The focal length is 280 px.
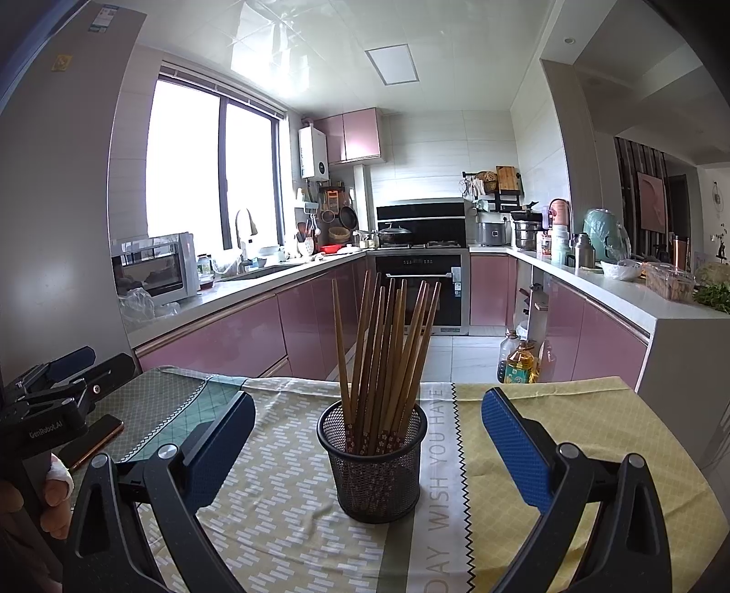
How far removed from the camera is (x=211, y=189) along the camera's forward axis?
1.530 m

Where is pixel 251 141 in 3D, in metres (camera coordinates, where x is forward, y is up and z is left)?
(1.853, 1.445, 0.955)

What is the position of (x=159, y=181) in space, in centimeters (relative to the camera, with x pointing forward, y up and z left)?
(109.5, 73.9, 114.1)

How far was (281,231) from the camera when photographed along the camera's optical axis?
2.398 metres

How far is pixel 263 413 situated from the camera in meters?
0.373

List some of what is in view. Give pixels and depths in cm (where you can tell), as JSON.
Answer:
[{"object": "black wire-mesh holder", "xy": [375, 461]}, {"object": "dark phone", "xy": [98, 438]}, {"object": "patchwork tablecloth", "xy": [283, 493], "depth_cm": 24.3}]

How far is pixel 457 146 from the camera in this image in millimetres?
2391

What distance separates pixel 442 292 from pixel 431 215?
0.812m

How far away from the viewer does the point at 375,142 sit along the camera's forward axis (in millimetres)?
2378

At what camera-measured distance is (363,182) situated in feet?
8.939

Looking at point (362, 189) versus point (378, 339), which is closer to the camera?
point (378, 339)

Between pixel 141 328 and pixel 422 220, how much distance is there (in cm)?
252.6

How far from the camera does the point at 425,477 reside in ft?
0.834

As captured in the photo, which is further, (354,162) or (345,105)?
(354,162)

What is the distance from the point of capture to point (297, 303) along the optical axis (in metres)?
1.401

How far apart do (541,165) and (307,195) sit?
207.5 centimetres

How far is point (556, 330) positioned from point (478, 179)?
1961 mm

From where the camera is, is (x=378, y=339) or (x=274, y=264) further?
(x=274, y=264)
